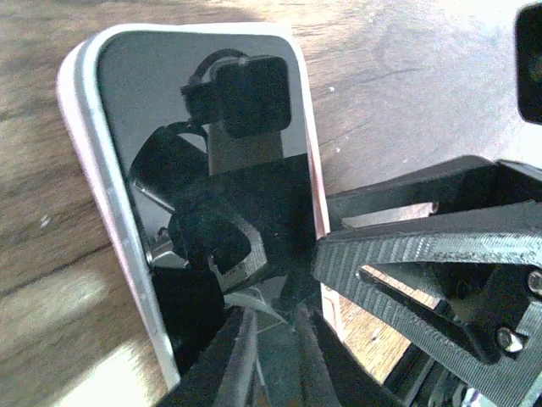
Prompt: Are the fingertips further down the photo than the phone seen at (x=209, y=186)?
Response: Yes.

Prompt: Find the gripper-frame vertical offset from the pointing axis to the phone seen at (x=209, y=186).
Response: 3.6 centimeters up.

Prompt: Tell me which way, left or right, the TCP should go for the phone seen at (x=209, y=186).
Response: left

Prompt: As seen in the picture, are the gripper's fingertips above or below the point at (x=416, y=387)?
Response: Above.

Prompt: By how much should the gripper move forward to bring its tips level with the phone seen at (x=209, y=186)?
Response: 1.7 centimeters.

